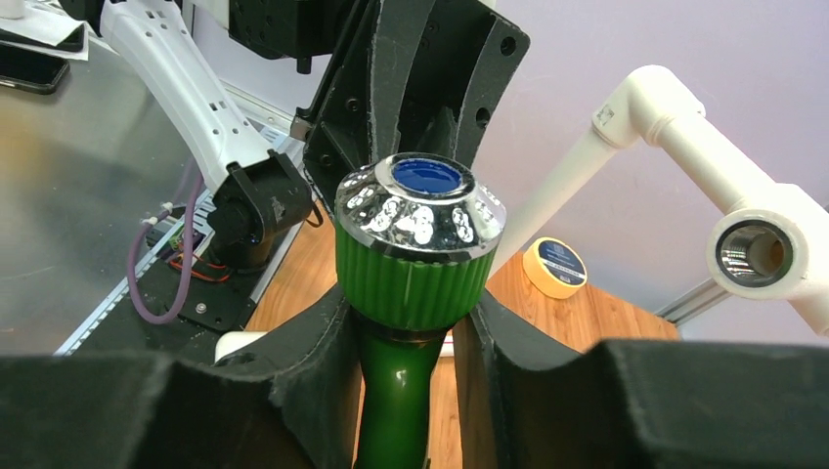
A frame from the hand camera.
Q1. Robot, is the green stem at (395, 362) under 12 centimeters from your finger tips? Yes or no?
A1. Yes

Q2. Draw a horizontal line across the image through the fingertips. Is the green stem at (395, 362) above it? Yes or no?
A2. No

